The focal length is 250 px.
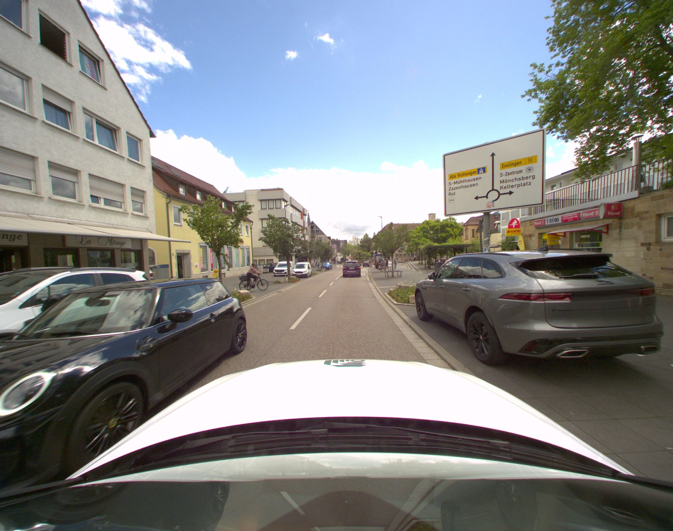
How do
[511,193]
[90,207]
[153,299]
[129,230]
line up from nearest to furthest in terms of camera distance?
[153,299]
[511,193]
[90,207]
[129,230]

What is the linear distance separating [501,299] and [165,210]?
78.6 ft

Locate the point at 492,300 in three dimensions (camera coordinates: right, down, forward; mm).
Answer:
(2061, 488, 3437)

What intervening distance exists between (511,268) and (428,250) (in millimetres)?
27613

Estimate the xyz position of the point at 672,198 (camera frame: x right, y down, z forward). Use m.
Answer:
(9.81, -1.92, 7.45)

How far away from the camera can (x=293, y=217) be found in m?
55.1

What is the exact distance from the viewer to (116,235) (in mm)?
9013

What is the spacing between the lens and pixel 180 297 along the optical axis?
3906 millimetres

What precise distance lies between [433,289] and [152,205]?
1537cm

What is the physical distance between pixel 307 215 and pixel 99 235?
63.8m

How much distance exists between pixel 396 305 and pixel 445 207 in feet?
12.0

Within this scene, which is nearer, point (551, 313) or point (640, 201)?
point (551, 313)

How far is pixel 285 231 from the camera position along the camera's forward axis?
21.2 metres

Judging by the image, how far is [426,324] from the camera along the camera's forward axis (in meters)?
6.12

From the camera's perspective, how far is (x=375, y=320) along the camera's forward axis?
22.3 feet

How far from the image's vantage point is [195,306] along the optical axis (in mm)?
3775

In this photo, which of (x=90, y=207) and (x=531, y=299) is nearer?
(x=531, y=299)

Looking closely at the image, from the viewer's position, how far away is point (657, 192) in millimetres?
7857

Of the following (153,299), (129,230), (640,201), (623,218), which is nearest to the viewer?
(153,299)

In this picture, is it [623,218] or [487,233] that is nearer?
[623,218]

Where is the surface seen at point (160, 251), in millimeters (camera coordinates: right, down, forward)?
(-14634, -1034, 20389)

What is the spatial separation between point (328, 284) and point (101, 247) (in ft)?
40.6

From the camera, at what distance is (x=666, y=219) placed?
25.7ft
